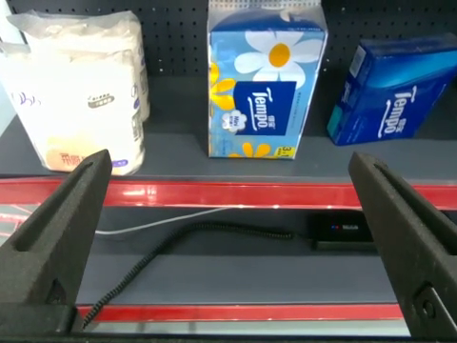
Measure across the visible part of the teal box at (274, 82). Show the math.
Actual size ≈ 13.0 cm
Edges: (209, 82), (315, 82)
Apparent size = 315 - 209 = 106 px
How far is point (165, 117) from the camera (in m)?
0.553
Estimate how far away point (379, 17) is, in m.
0.564
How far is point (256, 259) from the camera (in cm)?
79.6
